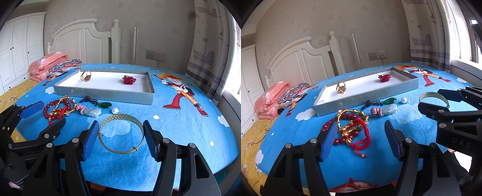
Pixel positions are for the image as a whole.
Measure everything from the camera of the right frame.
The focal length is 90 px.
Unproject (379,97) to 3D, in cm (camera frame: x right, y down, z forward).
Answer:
(4.3, -0.4, 22.1)

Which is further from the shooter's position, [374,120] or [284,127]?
[284,127]

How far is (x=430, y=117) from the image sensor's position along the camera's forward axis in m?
0.092

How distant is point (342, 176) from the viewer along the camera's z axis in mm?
87

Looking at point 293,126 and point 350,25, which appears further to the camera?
point 350,25

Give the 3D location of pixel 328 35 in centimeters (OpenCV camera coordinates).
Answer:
(-33.6, -66.1, 74.9)

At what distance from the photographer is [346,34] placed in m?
0.746

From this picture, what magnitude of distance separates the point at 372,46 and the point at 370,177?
0.938 metres

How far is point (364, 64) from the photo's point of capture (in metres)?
0.888

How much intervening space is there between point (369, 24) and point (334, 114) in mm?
901

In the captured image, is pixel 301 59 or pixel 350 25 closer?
pixel 350 25

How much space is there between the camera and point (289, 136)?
0.168 m

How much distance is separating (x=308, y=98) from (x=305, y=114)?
0.138 meters

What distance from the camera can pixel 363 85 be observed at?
1.074 feet

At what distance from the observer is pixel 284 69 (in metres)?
0.897

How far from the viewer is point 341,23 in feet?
2.245

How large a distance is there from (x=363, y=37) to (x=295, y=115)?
85.7cm
